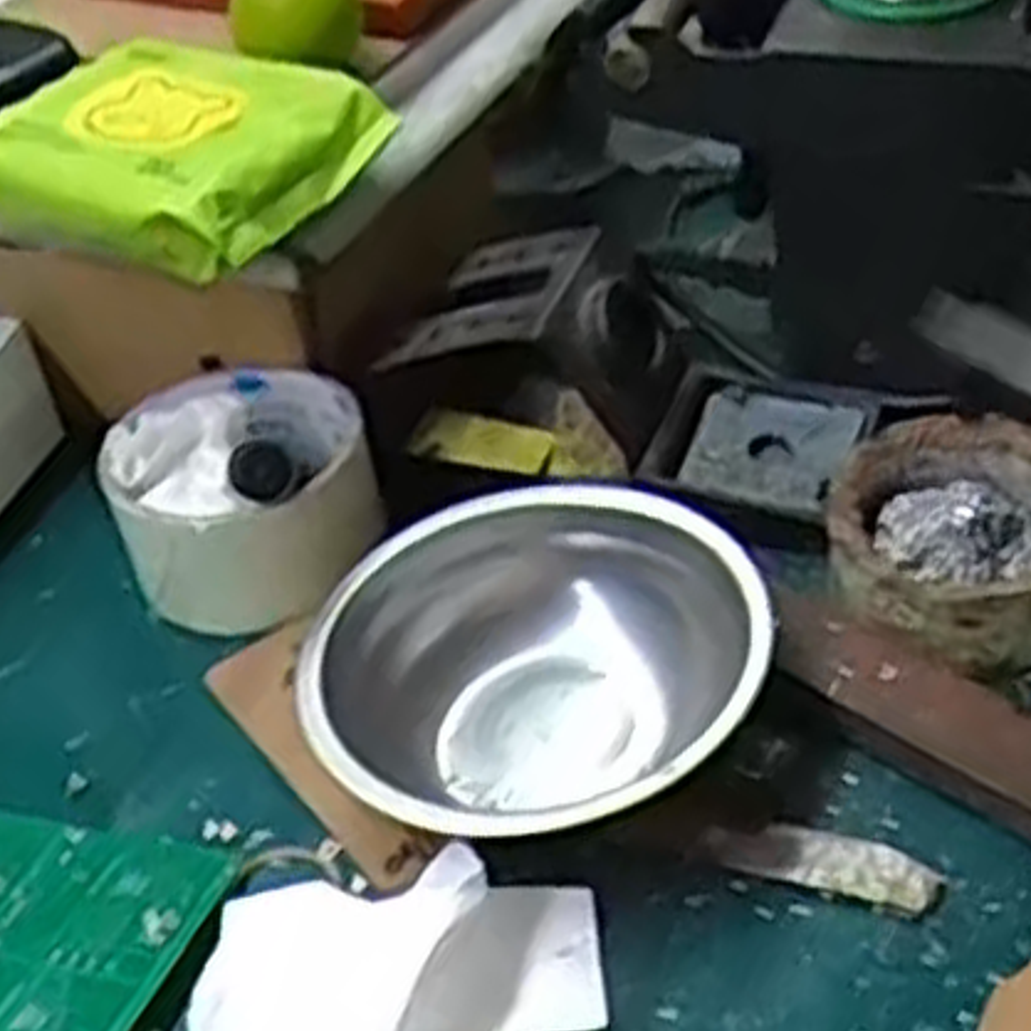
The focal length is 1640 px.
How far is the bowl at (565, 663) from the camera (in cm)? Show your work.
Opposite edges: (296, 663), (773, 660)
Physical size ≈ 13.3 cm
Apparent size = √((773 - 296)² + (663 - 660)²) = 477 px
Distance from the camera = focal length × physical size / apparent size = 1640 × 13.3 / 477 = 45.7 cm
